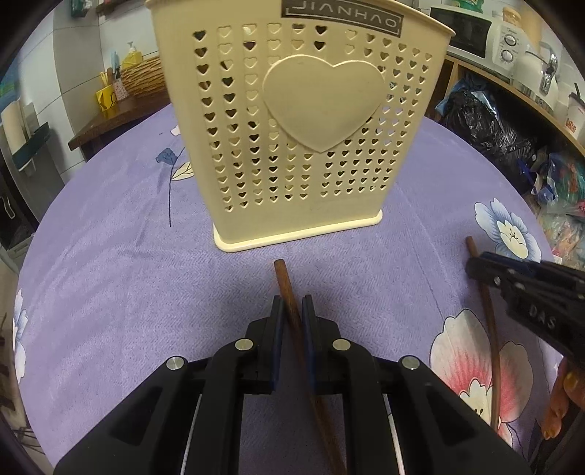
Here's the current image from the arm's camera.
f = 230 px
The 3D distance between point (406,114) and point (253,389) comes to 14 centimeters.
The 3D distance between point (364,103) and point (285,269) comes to 11 centimeters.
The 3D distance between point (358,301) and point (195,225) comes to 13 centimeters.
